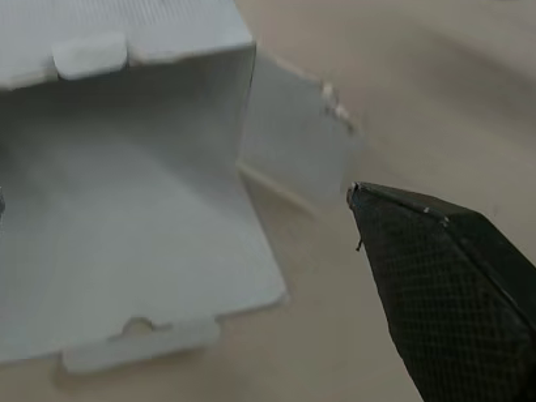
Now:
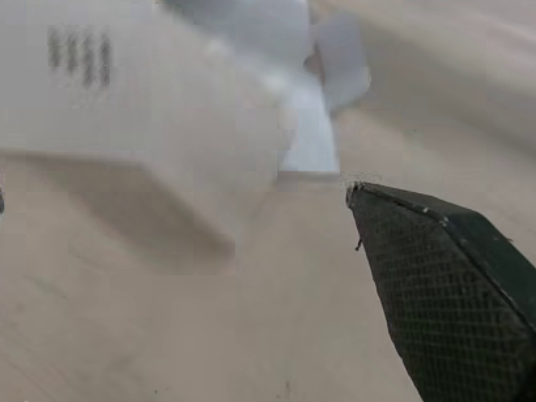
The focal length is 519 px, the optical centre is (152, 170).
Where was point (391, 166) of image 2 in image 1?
hidden
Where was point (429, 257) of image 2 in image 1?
on the gripper
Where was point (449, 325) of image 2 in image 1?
on the gripper
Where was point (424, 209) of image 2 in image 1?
on the gripper
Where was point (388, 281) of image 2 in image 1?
on the gripper
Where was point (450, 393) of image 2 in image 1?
on the gripper
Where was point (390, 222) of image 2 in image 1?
on the gripper
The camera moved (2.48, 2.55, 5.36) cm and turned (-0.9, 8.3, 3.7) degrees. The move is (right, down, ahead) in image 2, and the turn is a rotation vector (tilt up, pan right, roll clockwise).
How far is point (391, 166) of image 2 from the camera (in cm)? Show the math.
Match in image 1: hidden, so can't triangulate
Depth by eye ≈ 22.5 cm
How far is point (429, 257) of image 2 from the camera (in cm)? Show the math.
Match in image 1: it moves with the camera, so can't triangulate
Depth by eye ≈ 7.6 cm
